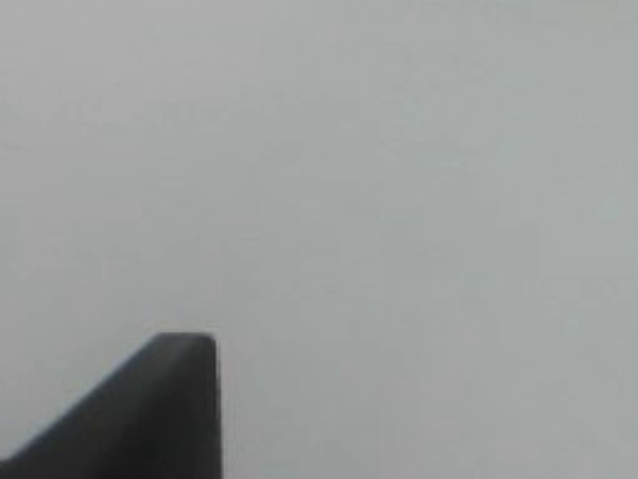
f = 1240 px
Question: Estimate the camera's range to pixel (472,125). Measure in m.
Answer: Approx. 0.399m

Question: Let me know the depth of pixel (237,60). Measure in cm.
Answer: Approx. 41.8cm

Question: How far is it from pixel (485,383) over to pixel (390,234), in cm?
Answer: Approx. 5.5cm

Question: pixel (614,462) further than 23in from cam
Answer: No

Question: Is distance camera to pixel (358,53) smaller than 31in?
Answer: Yes

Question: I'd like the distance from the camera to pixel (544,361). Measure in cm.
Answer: Approx. 36.1cm

